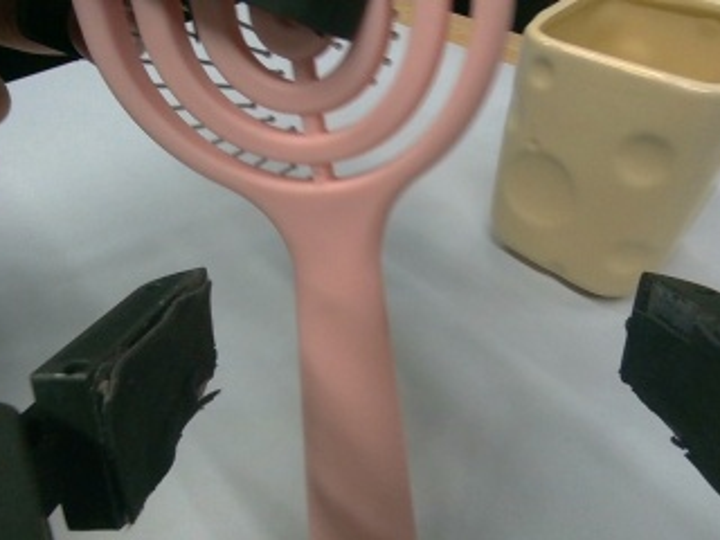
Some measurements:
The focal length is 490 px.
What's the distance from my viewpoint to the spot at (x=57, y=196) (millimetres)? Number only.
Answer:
312
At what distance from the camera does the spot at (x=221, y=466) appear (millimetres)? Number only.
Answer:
190
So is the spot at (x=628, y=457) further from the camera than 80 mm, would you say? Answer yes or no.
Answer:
Yes
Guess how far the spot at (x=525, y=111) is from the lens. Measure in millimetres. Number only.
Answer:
196
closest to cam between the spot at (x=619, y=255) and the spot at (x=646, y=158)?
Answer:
spot at (x=646, y=158)
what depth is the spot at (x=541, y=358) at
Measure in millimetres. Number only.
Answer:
213
